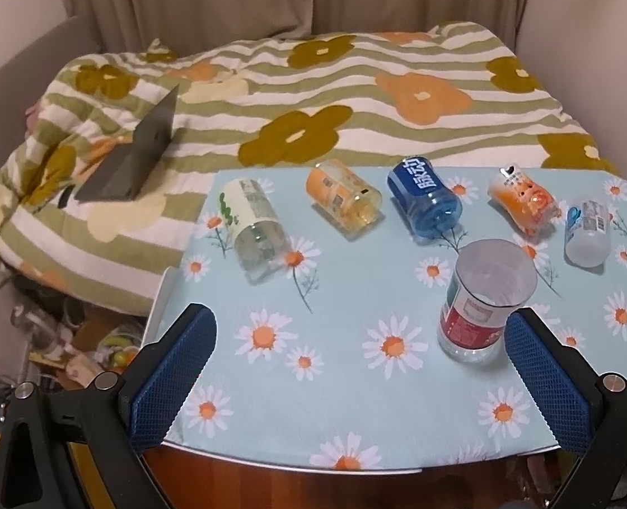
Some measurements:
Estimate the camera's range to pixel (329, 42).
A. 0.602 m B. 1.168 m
B
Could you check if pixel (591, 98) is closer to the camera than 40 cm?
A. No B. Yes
A
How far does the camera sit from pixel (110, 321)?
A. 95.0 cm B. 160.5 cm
A
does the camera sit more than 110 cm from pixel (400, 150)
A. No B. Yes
A
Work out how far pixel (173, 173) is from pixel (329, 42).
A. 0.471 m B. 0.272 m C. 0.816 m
C
